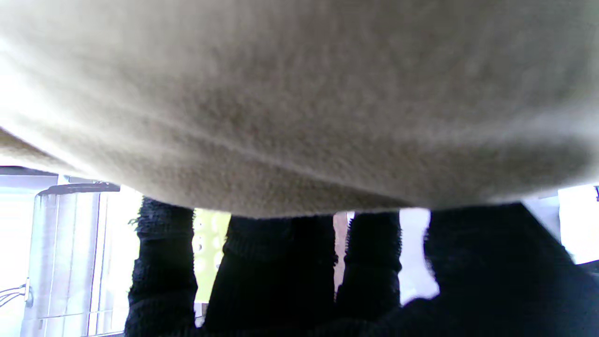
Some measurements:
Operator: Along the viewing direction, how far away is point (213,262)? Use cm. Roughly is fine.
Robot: 23 centimetres
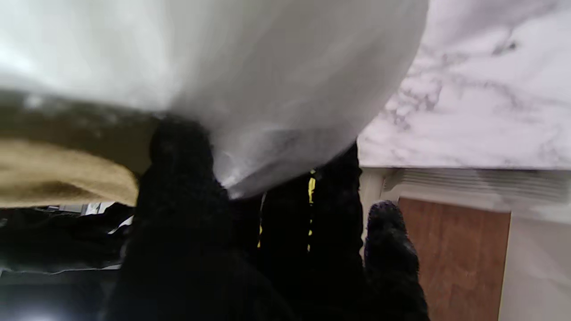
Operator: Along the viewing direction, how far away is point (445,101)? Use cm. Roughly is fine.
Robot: 21 centimetres
